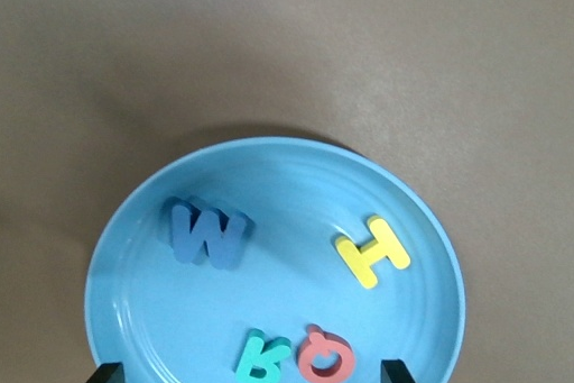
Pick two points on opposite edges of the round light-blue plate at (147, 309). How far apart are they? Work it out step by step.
True span: about 19.4 cm
Edge pixels: (84, 306), (464, 306)
Span in the image = 464 - 84 = 380 px
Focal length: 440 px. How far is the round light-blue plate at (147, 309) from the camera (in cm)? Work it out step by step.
Distance = focal length * true span / span in the image = 440 * 19.4 / 380 = 22.5 cm
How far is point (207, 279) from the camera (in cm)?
23.8
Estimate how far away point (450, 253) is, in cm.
21.2
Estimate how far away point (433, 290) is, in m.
0.23
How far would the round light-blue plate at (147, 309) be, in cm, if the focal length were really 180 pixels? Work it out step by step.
Distance = focal length * true span / span in the image = 180 * 19.4 / 380 = 9.2 cm
